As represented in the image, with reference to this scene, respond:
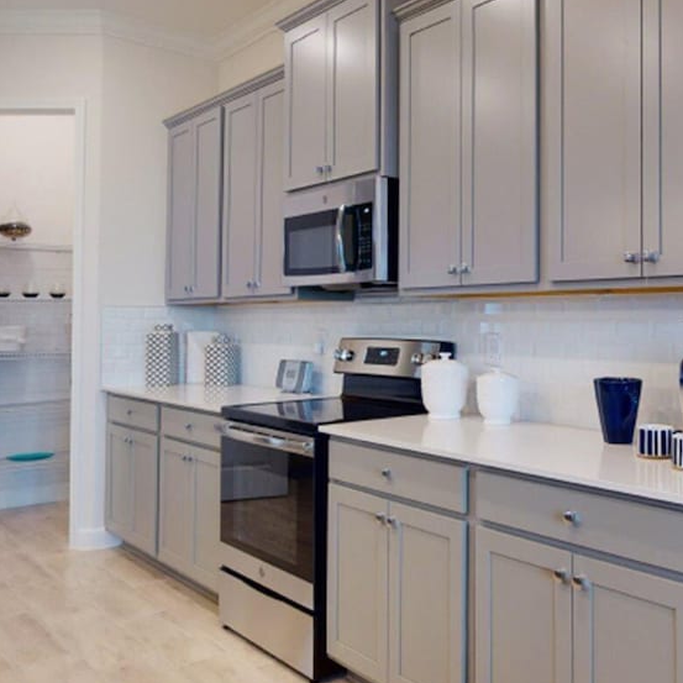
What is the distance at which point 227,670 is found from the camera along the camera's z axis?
2642 mm

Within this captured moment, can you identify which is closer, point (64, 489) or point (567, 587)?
point (567, 587)

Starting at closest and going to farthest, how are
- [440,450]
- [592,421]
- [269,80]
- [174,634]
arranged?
[440,450] < [592,421] < [174,634] < [269,80]

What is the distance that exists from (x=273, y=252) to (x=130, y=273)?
3.93 ft

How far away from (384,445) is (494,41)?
1348 mm

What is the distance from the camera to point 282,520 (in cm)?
268

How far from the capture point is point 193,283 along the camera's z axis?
4.12 meters

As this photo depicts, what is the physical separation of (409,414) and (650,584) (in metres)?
1.36

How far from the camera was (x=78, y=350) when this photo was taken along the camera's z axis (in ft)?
13.5

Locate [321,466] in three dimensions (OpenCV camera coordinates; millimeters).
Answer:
(-68, 429, 2513)

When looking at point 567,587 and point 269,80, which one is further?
point 269,80

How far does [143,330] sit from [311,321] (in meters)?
1.14

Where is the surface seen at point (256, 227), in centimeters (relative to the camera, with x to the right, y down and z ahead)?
(-42, -56, 364)

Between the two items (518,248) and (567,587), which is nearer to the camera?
(567,587)

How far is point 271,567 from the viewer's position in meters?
2.71

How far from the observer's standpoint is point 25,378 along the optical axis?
5218 millimetres

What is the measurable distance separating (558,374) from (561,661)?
3.58 feet

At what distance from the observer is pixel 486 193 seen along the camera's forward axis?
242cm

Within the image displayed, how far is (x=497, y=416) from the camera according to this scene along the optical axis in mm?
2542

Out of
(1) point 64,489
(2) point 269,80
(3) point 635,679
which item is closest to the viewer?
(3) point 635,679

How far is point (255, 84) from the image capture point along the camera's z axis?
3.61 meters

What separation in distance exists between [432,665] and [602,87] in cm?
172

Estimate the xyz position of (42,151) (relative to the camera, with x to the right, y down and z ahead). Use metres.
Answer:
(-2.10, -1.33, 5.23)
